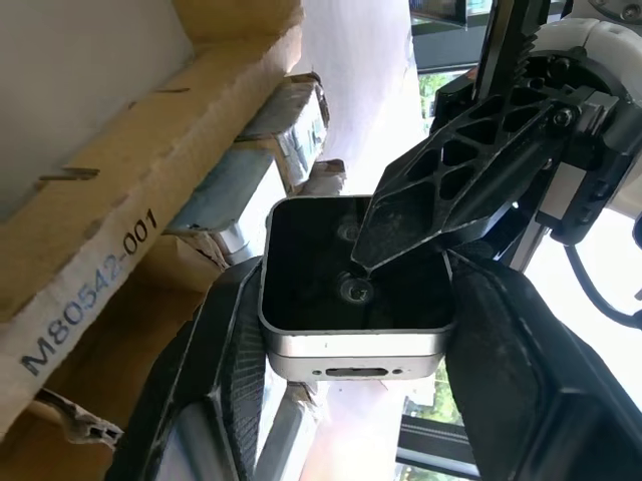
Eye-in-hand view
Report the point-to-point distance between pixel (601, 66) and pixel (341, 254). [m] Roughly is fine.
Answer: Approximately 0.10 m.
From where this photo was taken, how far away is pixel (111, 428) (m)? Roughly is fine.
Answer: It's about 0.09 m away.
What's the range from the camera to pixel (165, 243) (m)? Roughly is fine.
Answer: Roughly 0.11 m.
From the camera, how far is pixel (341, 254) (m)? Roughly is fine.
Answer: 0.09 m, roughly.
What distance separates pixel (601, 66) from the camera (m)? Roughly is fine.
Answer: Roughly 0.11 m.
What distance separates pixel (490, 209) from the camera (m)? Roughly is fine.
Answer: I'd say 0.09 m.
